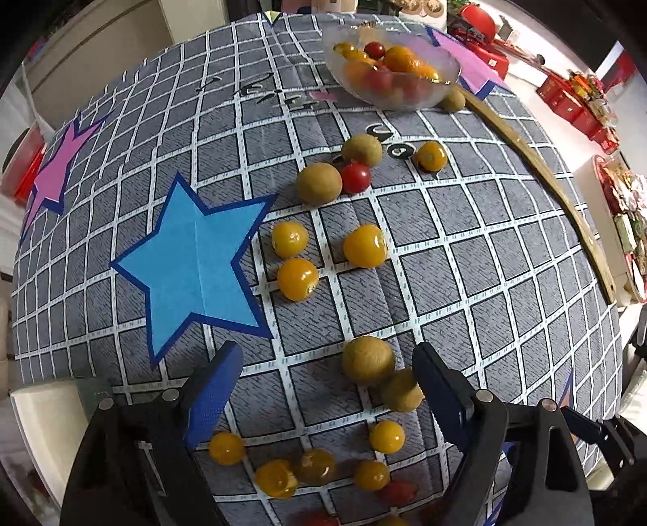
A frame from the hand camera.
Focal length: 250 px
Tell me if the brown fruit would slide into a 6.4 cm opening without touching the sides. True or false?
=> True
